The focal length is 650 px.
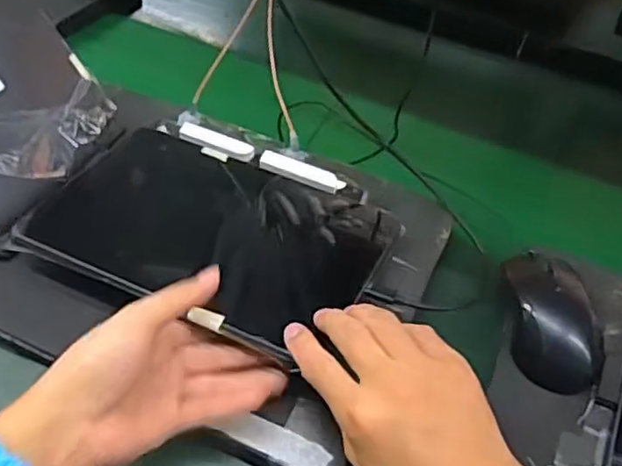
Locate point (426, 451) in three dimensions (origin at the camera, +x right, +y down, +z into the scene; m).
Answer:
(0.062, 0.117, 0.352)

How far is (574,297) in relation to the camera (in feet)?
1.55

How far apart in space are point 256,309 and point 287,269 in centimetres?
4.2

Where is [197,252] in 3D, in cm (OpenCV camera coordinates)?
(-8.5, 1.4, 48.9)

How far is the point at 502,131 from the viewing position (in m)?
0.81

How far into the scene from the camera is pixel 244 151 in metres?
0.58

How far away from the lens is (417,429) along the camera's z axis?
35.5cm

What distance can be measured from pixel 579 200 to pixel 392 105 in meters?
0.26

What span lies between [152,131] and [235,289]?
0.681ft

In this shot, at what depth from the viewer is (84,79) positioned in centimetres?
55.9

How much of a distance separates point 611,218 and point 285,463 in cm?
46.5

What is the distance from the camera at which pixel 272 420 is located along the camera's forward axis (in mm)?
447

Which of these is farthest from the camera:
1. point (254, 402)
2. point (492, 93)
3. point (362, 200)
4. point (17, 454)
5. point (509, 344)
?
point (492, 93)

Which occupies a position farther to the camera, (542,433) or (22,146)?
(22,146)

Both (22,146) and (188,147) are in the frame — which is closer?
(22,146)

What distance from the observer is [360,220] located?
52.4cm

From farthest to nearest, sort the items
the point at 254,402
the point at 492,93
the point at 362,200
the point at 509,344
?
1. the point at 492,93
2. the point at 362,200
3. the point at 509,344
4. the point at 254,402

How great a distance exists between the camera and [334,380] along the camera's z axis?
38.4 centimetres

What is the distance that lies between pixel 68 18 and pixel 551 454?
64.6 centimetres

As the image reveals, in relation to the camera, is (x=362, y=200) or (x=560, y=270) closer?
(x=560, y=270)

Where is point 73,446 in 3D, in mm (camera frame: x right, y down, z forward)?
(-132, 119, 364)

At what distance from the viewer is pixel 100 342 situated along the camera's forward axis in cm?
38.5

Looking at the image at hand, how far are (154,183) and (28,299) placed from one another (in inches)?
5.23
